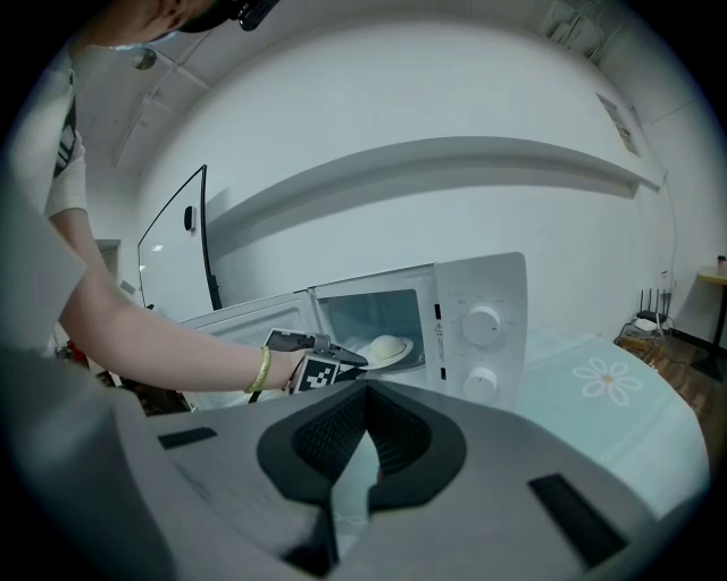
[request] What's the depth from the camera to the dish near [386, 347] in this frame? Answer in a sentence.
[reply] The distance from the camera to the dish near [386, 347] comes out to 38.9 centimetres.
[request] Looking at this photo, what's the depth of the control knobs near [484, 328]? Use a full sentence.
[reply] The range from the camera to the control knobs near [484, 328] is 15.5 centimetres.
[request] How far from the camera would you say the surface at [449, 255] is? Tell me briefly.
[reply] The scene depth at the surface at [449, 255] is 73.4 centimetres.
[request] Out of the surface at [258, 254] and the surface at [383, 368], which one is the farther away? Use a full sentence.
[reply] Of the two, the surface at [258, 254] and the surface at [383, 368], the farther is the surface at [258, 254].
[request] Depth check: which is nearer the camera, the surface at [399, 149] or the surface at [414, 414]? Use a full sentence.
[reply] For the surface at [399, 149] versus the surface at [414, 414], closer to the camera is the surface at [414, 414].
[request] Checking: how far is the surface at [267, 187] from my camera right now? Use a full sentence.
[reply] The distance from the camera to the surface at [267, 187] is 65.2 centimetres.
